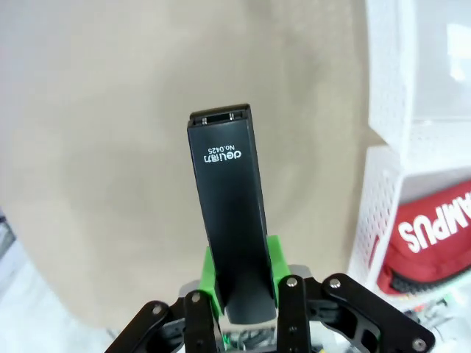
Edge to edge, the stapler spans 2.7 centimeters.
